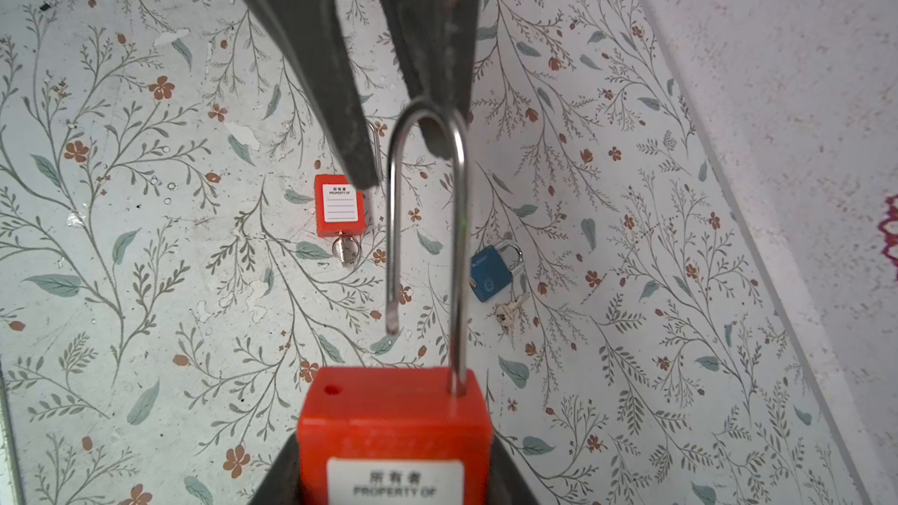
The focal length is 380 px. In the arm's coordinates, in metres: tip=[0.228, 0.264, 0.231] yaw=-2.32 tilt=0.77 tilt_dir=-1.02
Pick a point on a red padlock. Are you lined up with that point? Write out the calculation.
Red padlock: at (394, 425)
Spot straight below the gripper: (390, 454)
Error right in the image ~ -0.005 m
Error up in the image ~ 0.010 m
Image right, in the arm's axes = (cos(yaw), sin(yaw)) = (cos(-2.32), sin(-2.32)) = (-0.681, -0.732)
Image up, in the arm's axes = (-sin(yaw), cos(yaw)) = (0.732, -0.681)
Move = error right * image right + error up * image up = -0.005 * (-0.681, -0.732) + 0.010 * (0.732, -0.681) = (0.011, -0.003) m
New position = tip + move = (0.228, 0.264) + (0.011, -0.003) = (0.239, 0.261) m
Length of the move = sqrt(0.011**2 + (-0.003)**2) = 0.011 m
Lined up (within 0.02 m)? 0.011 < 0.02, so yes
